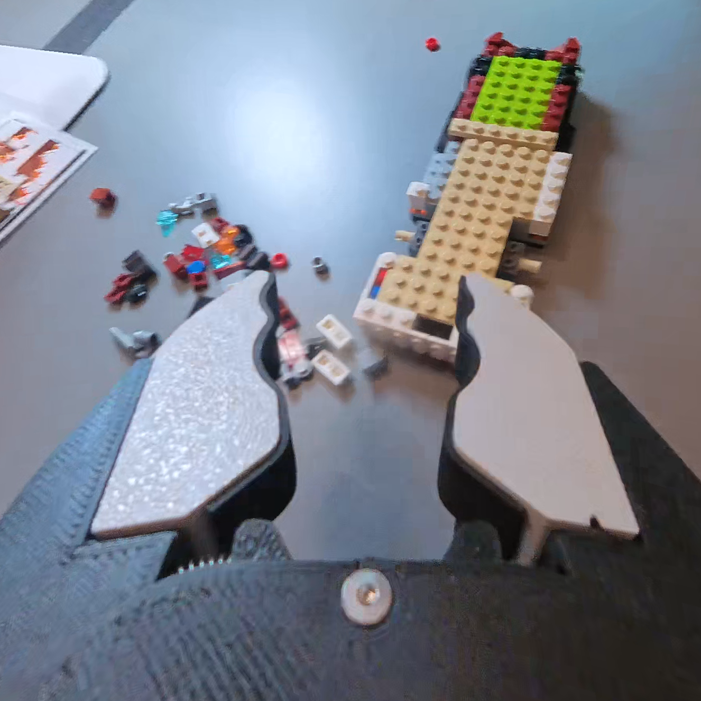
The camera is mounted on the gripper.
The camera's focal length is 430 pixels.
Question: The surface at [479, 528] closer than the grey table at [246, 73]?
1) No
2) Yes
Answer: 2

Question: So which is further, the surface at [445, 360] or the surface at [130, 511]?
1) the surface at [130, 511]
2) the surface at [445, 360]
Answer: 2

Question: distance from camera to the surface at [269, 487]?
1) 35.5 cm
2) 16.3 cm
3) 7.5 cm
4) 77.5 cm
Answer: 3

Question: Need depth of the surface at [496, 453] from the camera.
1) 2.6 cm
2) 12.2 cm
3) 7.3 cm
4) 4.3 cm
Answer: 3

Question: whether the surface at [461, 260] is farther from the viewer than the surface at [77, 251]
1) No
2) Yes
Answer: 1

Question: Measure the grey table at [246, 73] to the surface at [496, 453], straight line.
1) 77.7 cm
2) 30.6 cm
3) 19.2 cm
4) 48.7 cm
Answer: 2

